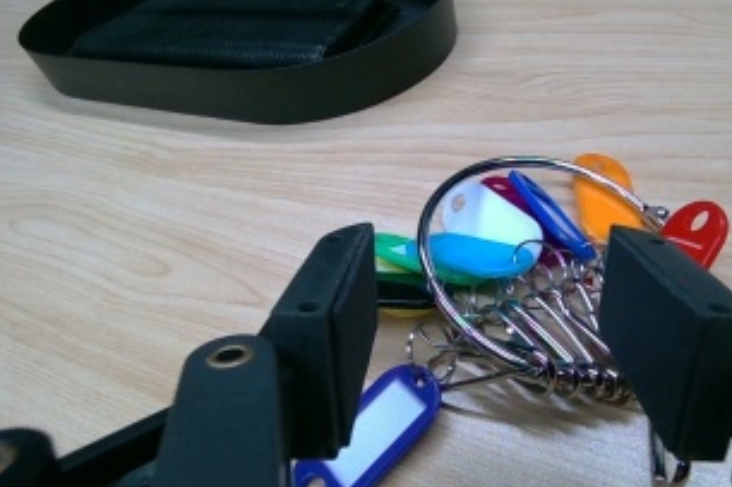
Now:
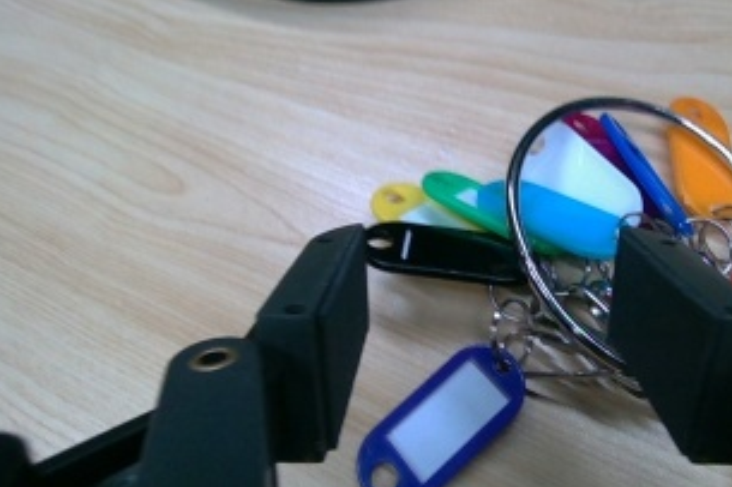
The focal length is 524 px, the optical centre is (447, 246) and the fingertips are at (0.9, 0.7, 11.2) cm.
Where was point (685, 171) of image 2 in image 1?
[587, 210]
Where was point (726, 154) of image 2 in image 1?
[622, 193]
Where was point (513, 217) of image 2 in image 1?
[422, 250]
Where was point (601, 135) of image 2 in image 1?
[512, 189]
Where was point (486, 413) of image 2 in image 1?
[403, 424]
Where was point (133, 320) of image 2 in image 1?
[113, 378]
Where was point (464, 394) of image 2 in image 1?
[387, 410]
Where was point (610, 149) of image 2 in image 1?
[519, 198]
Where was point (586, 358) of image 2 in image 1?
[502, 370]
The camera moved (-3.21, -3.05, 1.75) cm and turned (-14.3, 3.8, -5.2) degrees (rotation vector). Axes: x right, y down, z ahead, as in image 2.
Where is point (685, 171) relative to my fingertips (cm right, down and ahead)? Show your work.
Match in image 1: (587, 210)
Lens distortion: small
Without the rotation = (587, 210) rotated by (14.3, -3.8, 5.2) degrees = (565, 87)
Shift in x = 565 - 685 = -120 px
Pixels from centre = 565 - 447 = 118 px
Depth = (focal length · move right - pixels from centre · move ahead) / shift = (524 · (-3.21) - 118 · 1.75) / (-120) = (-1682.04 - 206.5) / (-120) = -1888.54 / (-120) = 15.7 cm
Right of the camera = (x - centre x) · depth / focal length = (685 - 447) · 15.7 / 524 = 7.1 cm
Down from the camera = (y - centre y) · depth / focal length = (171 - 246) · 15.7 / 524 = -2.2 cm
Offset = (right, down, depth) - fingertips = (7.1, -2.2, 15.7) - (0.9, 0.7, 11.2) = (6.2, -2.9, 4.5) cm
Is that point where the fingertips would close? no
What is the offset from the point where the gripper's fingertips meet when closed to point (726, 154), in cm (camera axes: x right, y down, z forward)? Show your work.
Match in image 1: (622, 193)
Lens distortion: small
Without the rotation = (622, 193) rotated by (14.3, -3.8, 5.2) degrees = (603, 73)
Shift in x = 603 - 726 = -123 px
Pixels from centre = 603 - 447 = 156 px
Depth = (focal length · move right - pixels from centre · move ahead) / shift = (524 · (-3.21) - 156 · 1.75) / (-123) = (-1682.04 - 273) / (-123) = -1955.04 / (-123) = 15.9 cm
Right of the camera = (x - centre x) · depth / focal length = (726 - 447) · 15.9 / 524 = 8.5 cm
Down from the camera = (y - centre y) · depth / focal length = (154 - 246) · 15.9 / 524 = -2.8 cm
Offset = (right, down, depth) - fingertips = (8.5, -2.8, 15.9) - (0.9, 0.7, 11.2) = (7.6, -3.5, 4.7) cm
Is that point where the fingertips would close? no
